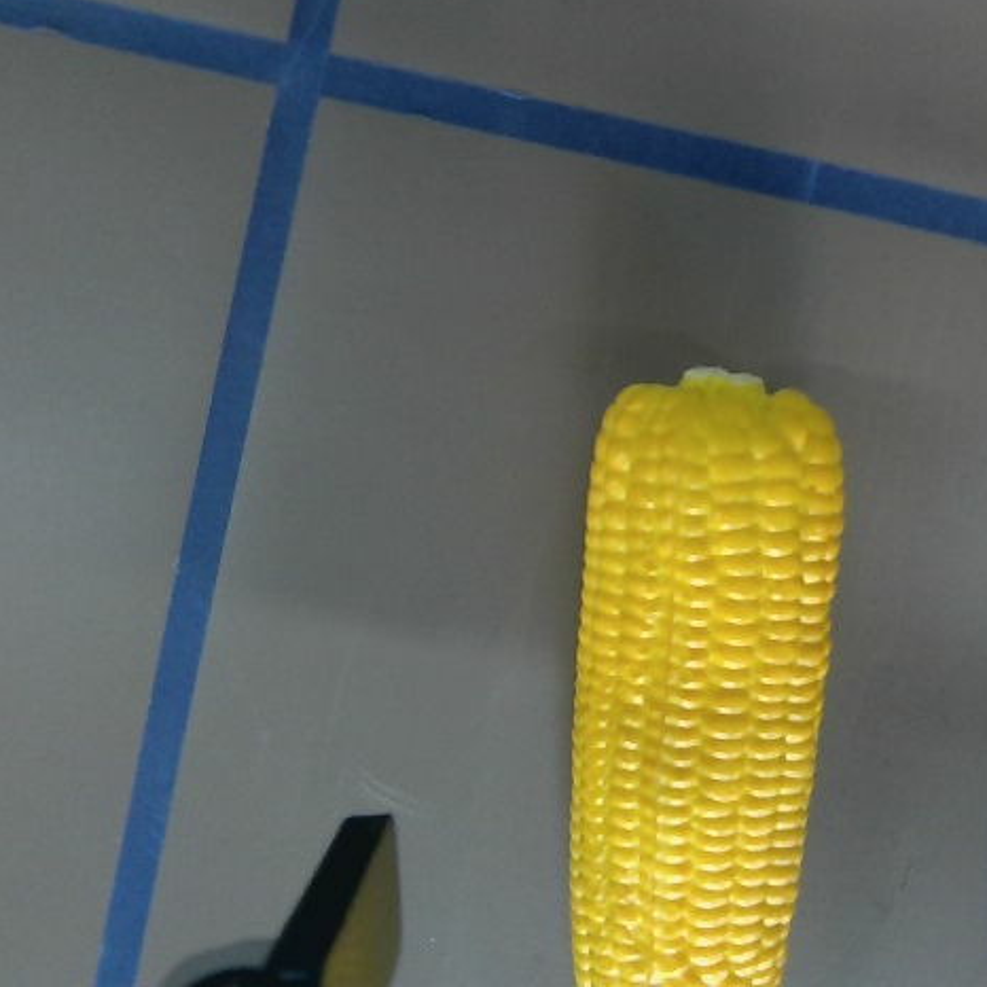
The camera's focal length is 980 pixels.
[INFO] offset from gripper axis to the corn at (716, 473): 0.3 inches to the right; 2.3 inches up
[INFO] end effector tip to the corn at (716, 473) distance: 2.4 inches
